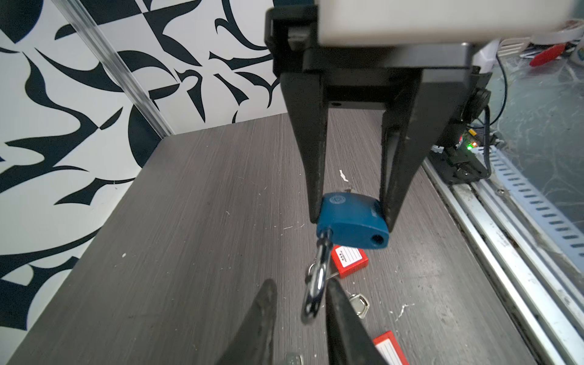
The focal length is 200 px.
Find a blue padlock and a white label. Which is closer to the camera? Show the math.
Blue padlock: pixel (351, 214), depth ≈ 11.0 cm
White label: pixel (349, 255), depth ≈ 29.6 cm
Depths: 11.0 < 29.6
Answer: blue padlock
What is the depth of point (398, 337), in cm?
24.4
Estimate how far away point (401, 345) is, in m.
0.239
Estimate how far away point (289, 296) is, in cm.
29.4
